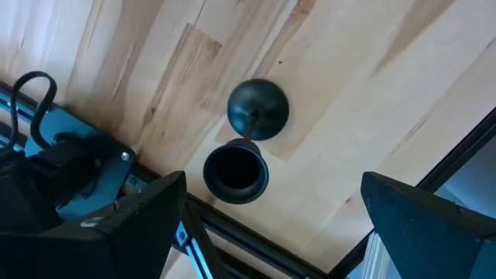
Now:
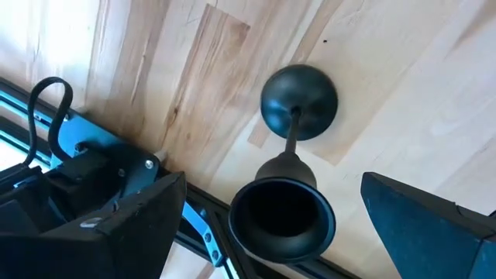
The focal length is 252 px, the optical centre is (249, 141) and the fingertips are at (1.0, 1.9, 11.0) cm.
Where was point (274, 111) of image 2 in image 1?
[238, 114]
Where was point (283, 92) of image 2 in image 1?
[246, 99]
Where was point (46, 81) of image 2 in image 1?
[29, 75]
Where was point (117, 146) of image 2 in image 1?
[95, 138]
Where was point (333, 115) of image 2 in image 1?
[285, 121]
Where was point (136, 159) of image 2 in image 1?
[113, 151]
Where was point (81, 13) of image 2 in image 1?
[72, 17]
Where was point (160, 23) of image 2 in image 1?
[145, 34]
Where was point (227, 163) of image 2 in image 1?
[196, 158]
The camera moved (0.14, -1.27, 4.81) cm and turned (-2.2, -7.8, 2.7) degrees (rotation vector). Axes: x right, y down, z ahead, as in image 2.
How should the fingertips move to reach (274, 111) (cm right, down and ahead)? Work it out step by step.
Same point in image 1: (238, 114)
Lens distortion: small
With the camera's turn undone = (238, 114) rotated by (2.2, 7.8, -2.7) degrees = (271, 104)
Parallax in y = 104 - 111 = -7 px, too small to triangulate
Depth ≈ 22.4 cm
Right of the camera = (x - centre x) * depth / focal length = (274 - 249) * 22.4 / 252 = 2.2 cm
Down from the camera = (y - centre y) * depth / focal length = (111 - 141) * 22.4 / 252 = -2.7 cm
From the fingertips = (right, down, depth) - fingertips = (2.2, -2.7, 22.4) - (1.0, 1.9, 11.0) = (1.2, -4.6, 11.4) cm
Is that point where the fingertips would close? no
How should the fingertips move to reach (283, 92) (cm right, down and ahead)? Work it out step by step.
Same point in image 1: (246, 99)
Lens distortion: small
With the camera's turn undone = (246, 99) rotated by (2.2, 7.8, -2.7) degrees = (278, 88)
Parallax in x = 278 - 283 = -5 px, too small to triangulate
Depth ≈ 21.6 cm
Right of the camera = (x - centre x) * depth / focal length = (283 - 249) * 21.6 / 252 = 2.9 cm
Down from the camera = (y - centre y) * depth / focal length = (92 - 141) * 21.6 / 252 = -4.2 cm
From the fingertips = (right, down, depth) - fingertips = (2.9, -4.2, 21.6) - (1.0, 1.9, 11.0) = (1.9, -6.1, 10.6) cm
Is that point where the fingertips would close? no
